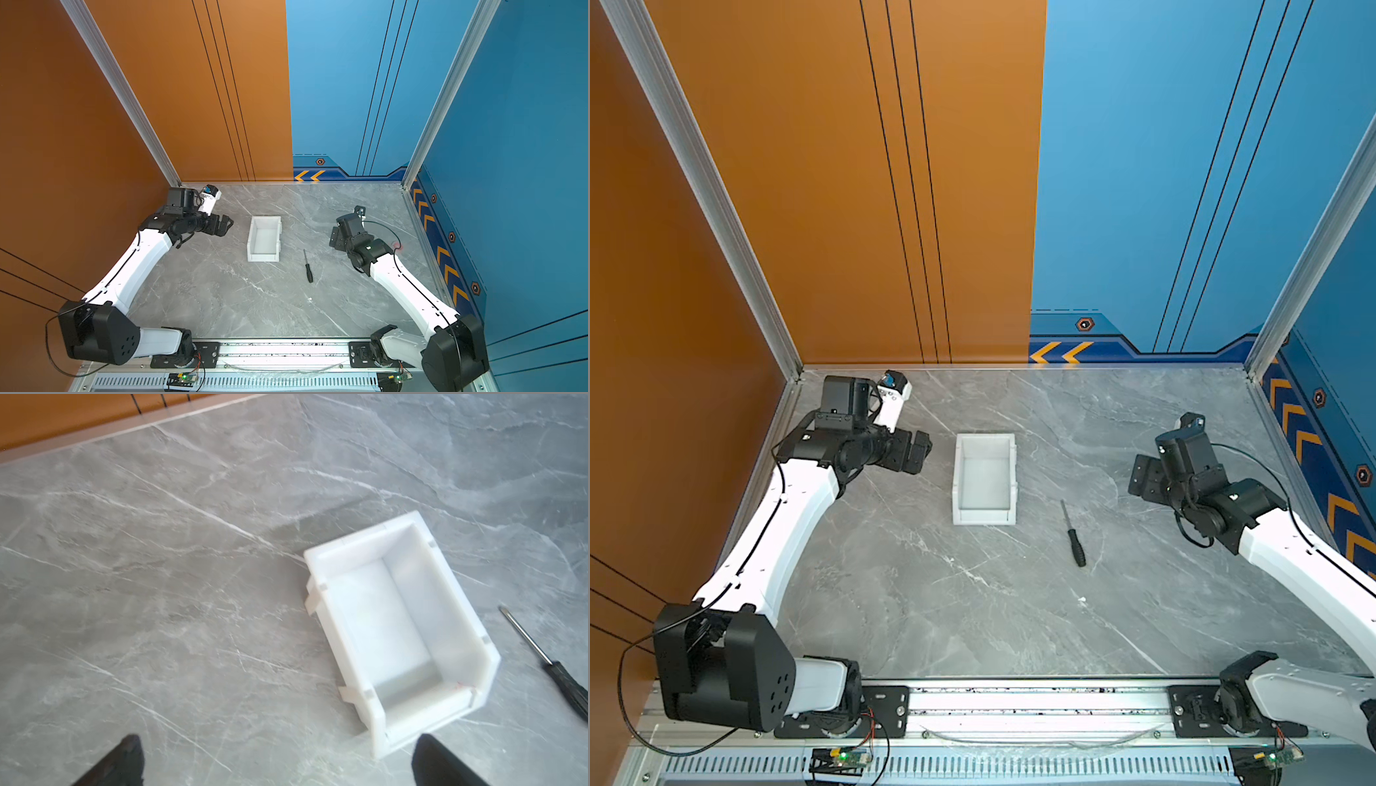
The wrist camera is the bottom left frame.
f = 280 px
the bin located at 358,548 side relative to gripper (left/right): right
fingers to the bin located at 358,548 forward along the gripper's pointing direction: 20.1 centimetres
